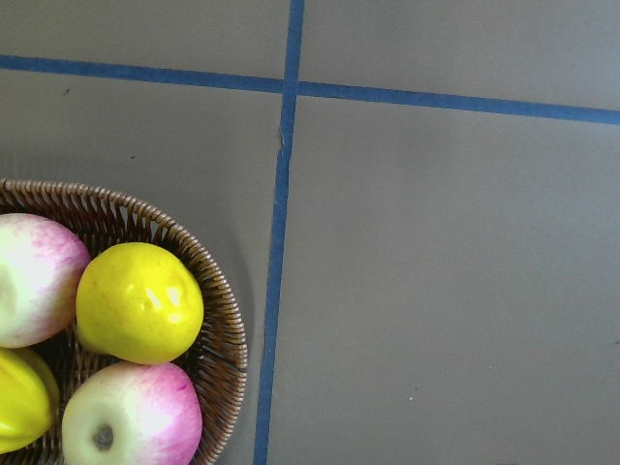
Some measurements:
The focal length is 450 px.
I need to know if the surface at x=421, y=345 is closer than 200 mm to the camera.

nope

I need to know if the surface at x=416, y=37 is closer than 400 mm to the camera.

yep

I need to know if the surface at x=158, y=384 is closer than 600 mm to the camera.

yep

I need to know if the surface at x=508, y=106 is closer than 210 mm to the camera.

nope

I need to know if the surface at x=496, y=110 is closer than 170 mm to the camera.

nope

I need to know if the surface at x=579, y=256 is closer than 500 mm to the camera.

yep

